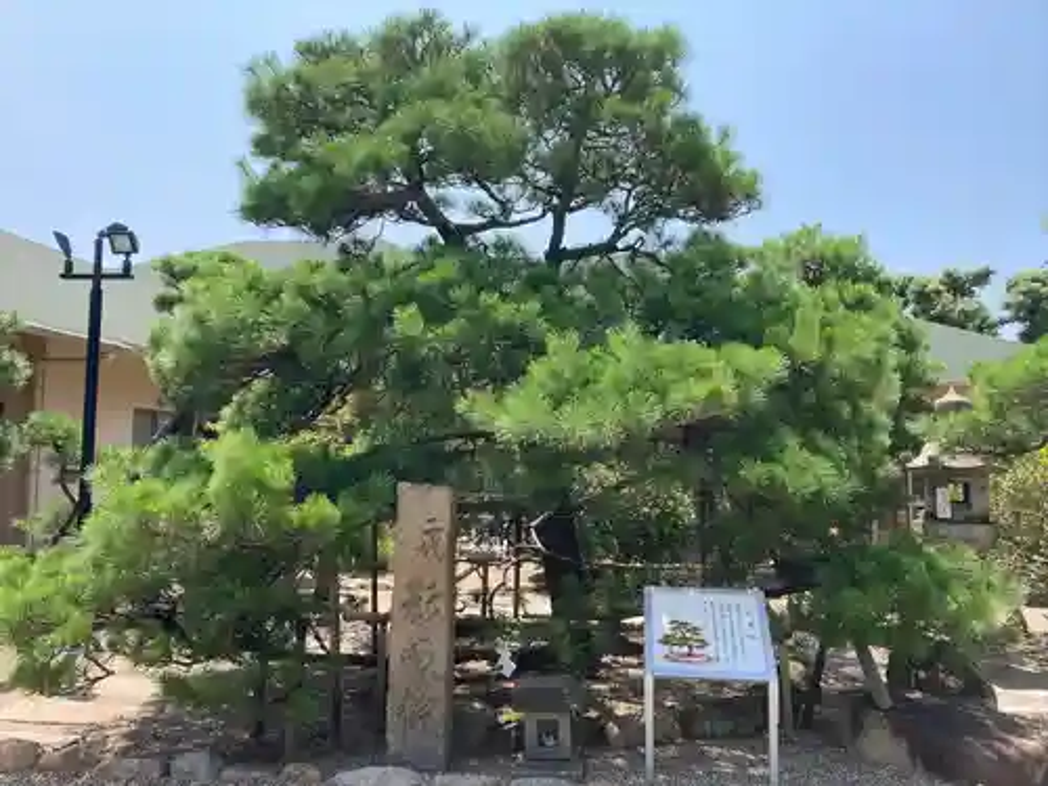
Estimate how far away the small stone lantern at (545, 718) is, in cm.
405.5
